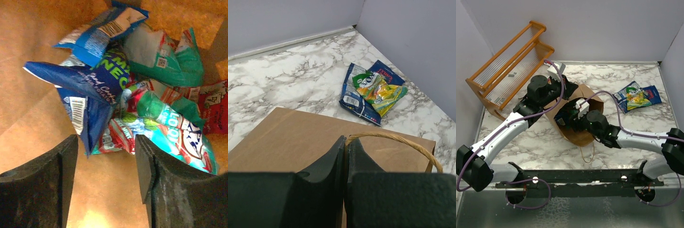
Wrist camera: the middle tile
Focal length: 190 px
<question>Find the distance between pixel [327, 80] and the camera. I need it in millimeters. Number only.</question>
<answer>598</answer>
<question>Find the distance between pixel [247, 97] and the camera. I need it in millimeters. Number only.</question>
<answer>494</answer>
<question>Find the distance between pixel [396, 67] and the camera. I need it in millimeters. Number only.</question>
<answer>757</answer>
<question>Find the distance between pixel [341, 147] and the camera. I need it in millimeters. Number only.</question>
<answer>115</answer>
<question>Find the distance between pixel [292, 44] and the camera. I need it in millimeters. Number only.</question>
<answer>648</answer>
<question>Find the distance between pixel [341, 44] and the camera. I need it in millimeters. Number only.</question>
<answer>724</answer>
